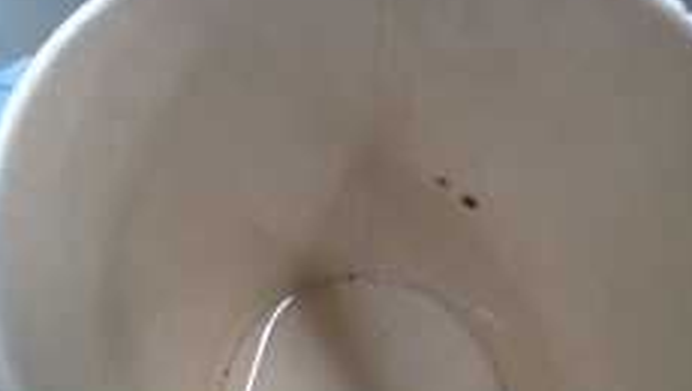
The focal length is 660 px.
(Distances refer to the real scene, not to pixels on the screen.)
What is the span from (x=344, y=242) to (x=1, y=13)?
0.22 meters

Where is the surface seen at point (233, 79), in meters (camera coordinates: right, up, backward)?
(-0.020, 0.020, -0.115)

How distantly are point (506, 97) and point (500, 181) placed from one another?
0.90 inches

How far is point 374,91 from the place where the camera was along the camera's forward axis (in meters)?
0.13

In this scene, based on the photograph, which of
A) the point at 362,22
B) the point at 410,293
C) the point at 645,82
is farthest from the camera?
the point at 410,293

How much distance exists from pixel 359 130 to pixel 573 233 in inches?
1.92

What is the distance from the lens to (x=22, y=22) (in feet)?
1.00

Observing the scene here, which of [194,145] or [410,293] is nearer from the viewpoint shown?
[194,145]

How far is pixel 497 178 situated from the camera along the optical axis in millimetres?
138

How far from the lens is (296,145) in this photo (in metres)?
0.14

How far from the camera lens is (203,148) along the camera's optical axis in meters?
0.12

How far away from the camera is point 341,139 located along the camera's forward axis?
0.478 ft

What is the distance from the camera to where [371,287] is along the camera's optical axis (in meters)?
0.18

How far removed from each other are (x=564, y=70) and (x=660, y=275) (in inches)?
1.30

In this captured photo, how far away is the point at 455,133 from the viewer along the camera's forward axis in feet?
0.45

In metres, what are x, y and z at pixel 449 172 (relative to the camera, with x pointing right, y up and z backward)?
(0.023, 0.005, -0.148)

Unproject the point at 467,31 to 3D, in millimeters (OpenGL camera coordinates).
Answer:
(20, 28, -114)

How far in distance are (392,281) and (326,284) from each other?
0.02 m

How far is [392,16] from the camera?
115mm

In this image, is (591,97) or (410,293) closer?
(591,97)

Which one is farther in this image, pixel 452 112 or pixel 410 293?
pixel 410 293

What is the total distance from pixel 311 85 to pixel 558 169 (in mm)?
48

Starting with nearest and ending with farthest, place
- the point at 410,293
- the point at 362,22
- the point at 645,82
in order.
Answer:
the point at 645,82
the point at 362,22
the point at 410,293
